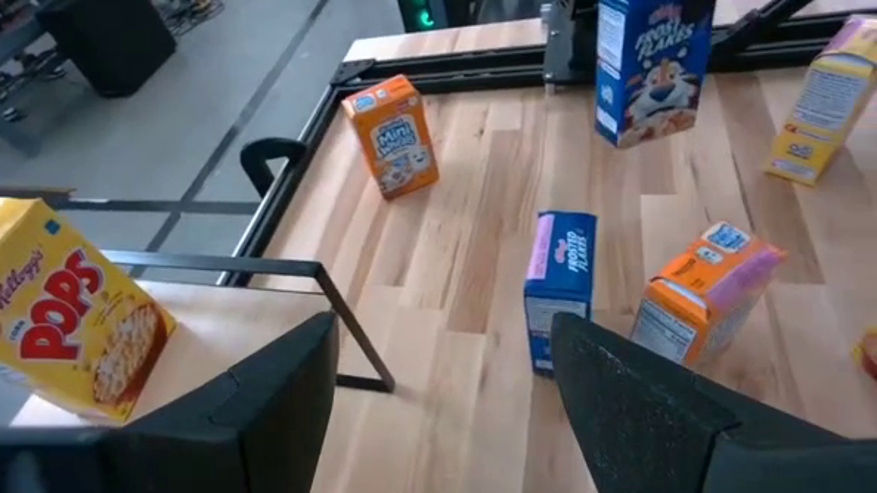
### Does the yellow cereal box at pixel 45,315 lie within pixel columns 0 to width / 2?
yes

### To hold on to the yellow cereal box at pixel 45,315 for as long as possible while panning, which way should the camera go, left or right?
left

